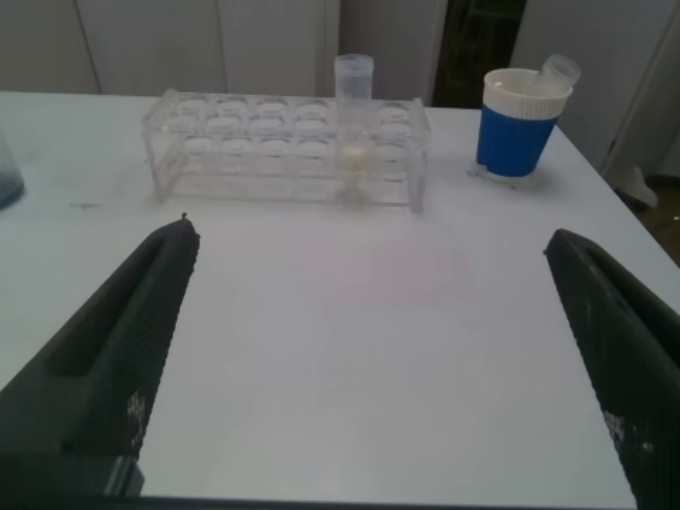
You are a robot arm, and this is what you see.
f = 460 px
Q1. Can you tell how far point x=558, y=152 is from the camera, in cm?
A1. 51.7 centimeters.

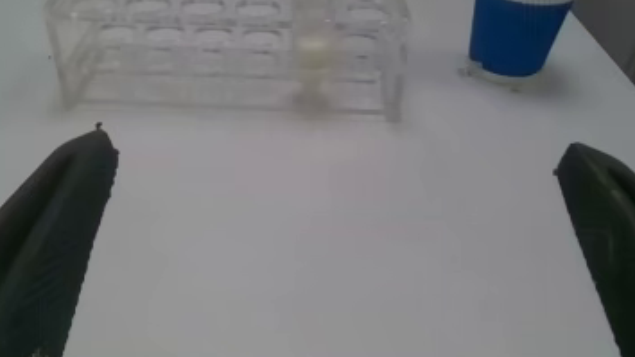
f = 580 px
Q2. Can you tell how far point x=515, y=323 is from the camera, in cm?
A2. 28.7 centimeters.

